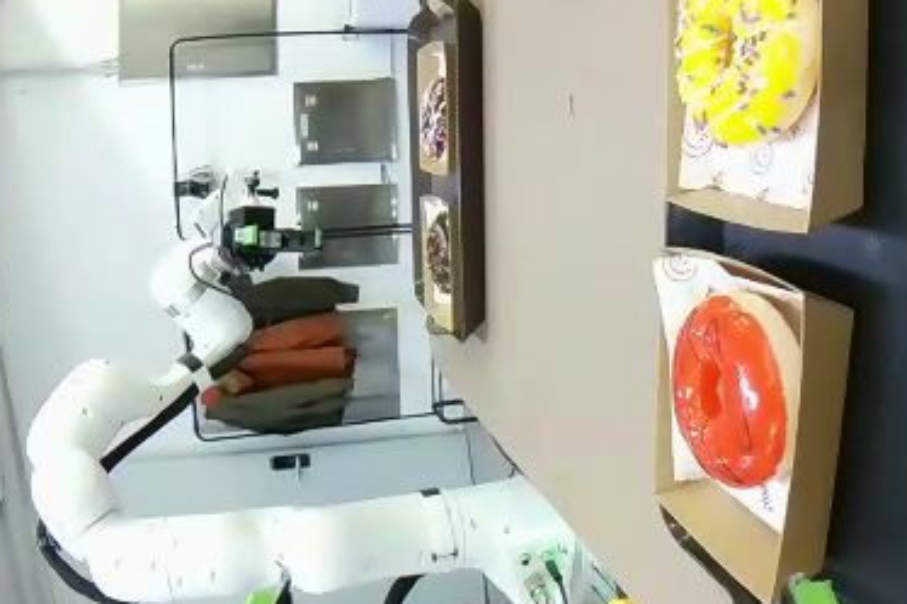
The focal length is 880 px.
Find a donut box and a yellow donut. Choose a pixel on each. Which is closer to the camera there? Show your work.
Donut box: pixel (762, 532), depth ≈ 39.8 cm
Yellow donut: pixel (745, 47), depth ≈ 35.5 cm
Depths: 35.5 < 39.8
Closer: yellow donut
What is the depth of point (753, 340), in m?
0.381
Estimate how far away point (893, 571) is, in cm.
34.2
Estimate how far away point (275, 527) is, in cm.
107.9
